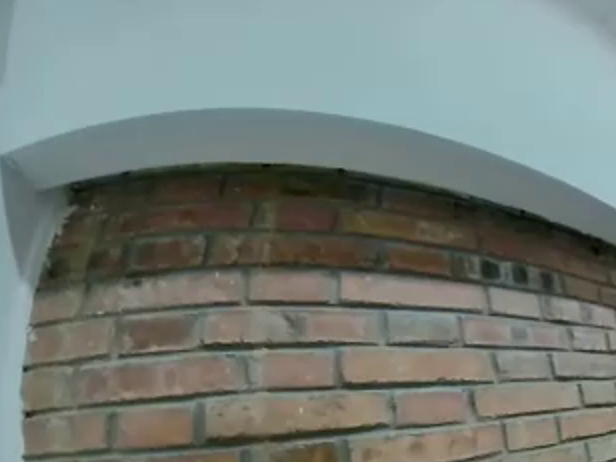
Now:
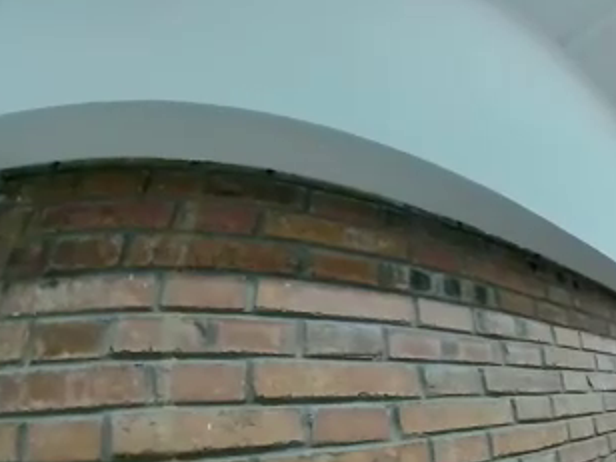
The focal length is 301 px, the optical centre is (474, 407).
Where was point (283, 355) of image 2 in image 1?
[367, 343]
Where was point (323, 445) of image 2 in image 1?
[405, 426]
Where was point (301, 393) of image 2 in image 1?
[385, 378]
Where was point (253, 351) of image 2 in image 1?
[339, 340]
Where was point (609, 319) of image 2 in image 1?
out of view
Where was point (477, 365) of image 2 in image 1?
[545, 350]
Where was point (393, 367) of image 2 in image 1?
[468, 353]
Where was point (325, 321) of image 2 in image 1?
[404, 311]
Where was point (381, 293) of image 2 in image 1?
[454, 282]
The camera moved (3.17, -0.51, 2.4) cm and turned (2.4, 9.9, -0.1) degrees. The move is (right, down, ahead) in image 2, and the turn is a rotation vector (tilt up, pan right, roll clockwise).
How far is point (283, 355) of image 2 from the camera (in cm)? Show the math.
In image 1: (367, 343)
Lens distortion: too large to triangulate
Depth by eye: about 34.9 cm
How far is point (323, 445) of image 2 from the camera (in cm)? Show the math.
In image 1: (405, 426)
Lens distortion: too large to triangulate
Depth by eye: about 36.7 cm
